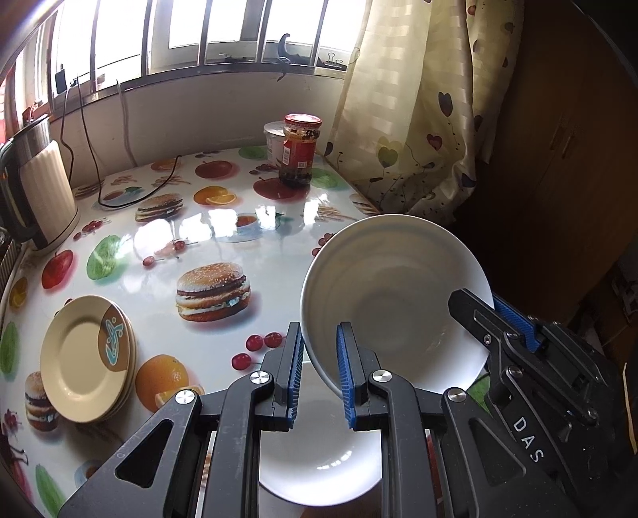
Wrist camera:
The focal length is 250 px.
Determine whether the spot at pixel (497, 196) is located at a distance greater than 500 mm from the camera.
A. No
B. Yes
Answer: B. Yes
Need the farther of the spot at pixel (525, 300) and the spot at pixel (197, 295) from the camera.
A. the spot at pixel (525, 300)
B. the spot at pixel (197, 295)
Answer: A. the spot at pixel (525, 300)
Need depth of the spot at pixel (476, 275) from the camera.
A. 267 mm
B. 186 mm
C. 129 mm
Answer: C. 129 mm
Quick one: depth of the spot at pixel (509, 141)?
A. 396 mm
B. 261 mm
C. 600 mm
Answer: C. 600 mm
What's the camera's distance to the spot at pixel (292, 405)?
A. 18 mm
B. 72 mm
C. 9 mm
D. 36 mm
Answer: B. 72 mm
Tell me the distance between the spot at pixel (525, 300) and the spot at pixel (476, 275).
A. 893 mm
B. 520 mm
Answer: A. 893 mm
